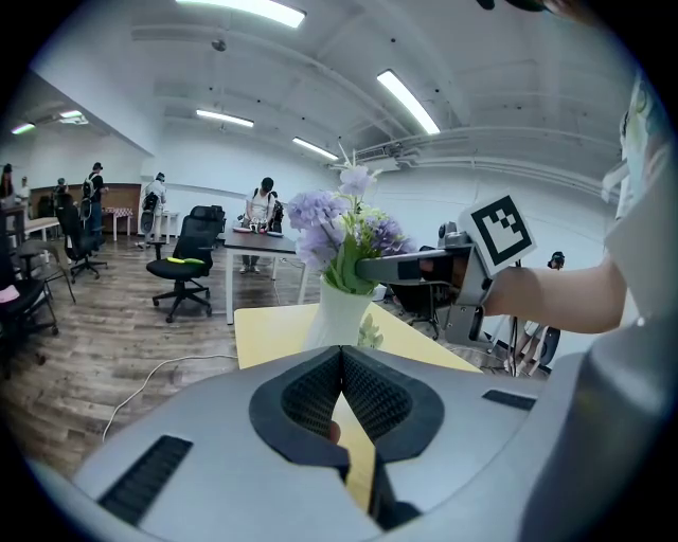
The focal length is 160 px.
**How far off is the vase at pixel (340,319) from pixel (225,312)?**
approx 1912 mm

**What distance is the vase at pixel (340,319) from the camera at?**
It's roughly 219 mm from the lens.

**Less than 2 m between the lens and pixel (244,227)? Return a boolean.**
False

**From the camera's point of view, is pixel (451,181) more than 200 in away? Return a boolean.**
False

